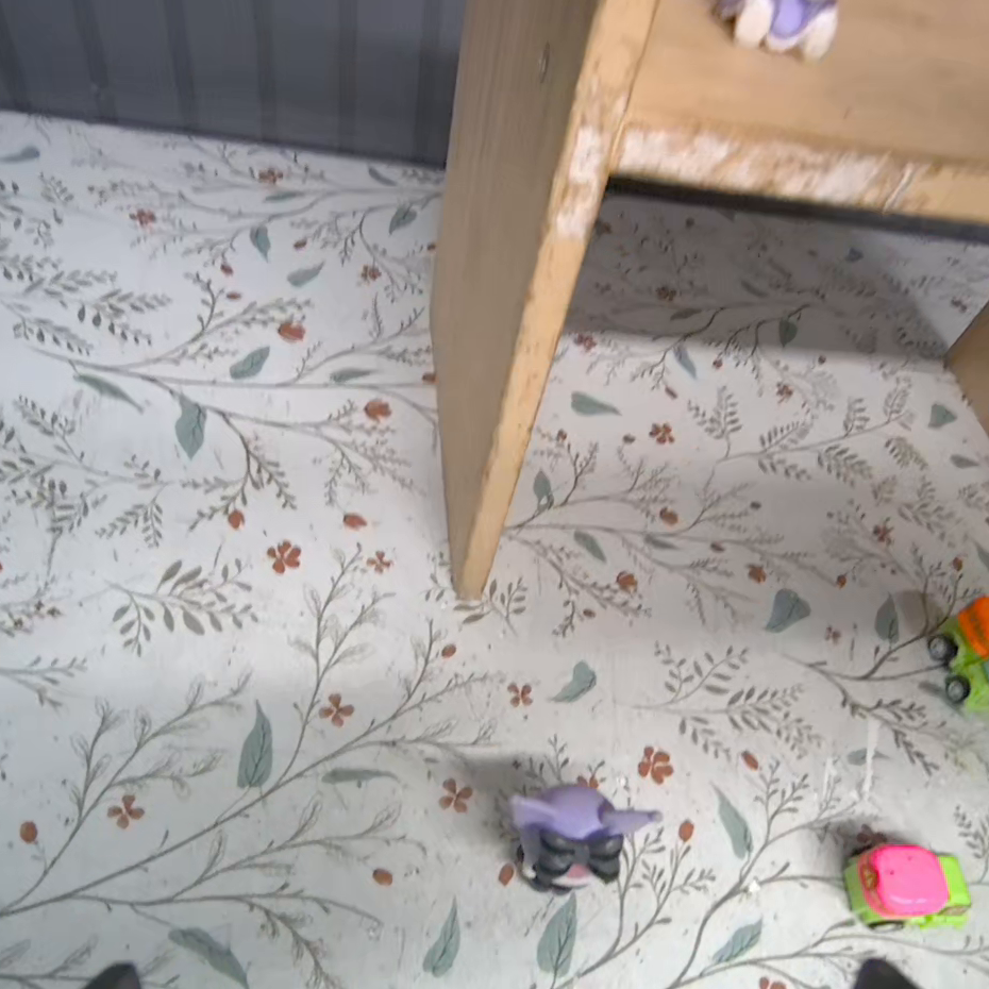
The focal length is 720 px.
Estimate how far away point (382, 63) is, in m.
0.51
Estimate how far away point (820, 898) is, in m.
0.31
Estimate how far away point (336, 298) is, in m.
0.44
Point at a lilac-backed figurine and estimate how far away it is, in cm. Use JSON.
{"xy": [569, 821], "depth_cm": 25.5}
